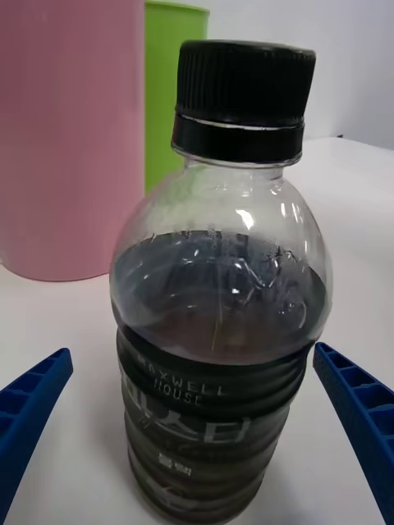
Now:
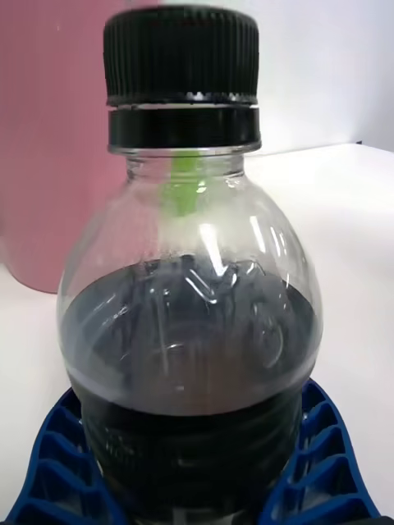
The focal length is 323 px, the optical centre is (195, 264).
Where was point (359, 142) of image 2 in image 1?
[340, 136]
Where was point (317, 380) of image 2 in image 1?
hidden
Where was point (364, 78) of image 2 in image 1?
[345, 73]
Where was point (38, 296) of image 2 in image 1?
[35, 285]
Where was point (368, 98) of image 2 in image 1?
[349, 92]
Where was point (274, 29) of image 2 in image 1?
[257, 26]
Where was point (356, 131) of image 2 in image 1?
[338, 125]
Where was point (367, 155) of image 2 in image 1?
[348, 148]
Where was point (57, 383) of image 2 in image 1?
hidden
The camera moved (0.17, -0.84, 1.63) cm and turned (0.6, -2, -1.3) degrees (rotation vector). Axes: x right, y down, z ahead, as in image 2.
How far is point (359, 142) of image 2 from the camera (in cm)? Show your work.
In image 1: (340, 136)
Lens distortion: small
Without the rotation = (340, 136) rotated by (-0.6, 2, 1.3) degrees = (356, 141)
Shift in x = 356 - 359 = -3 px, too small to triangulate
Depth ~ 87.2 cm
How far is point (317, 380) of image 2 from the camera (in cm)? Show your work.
In image 1: hidden, so can't triangulate
Depth ~ 21.5 cm
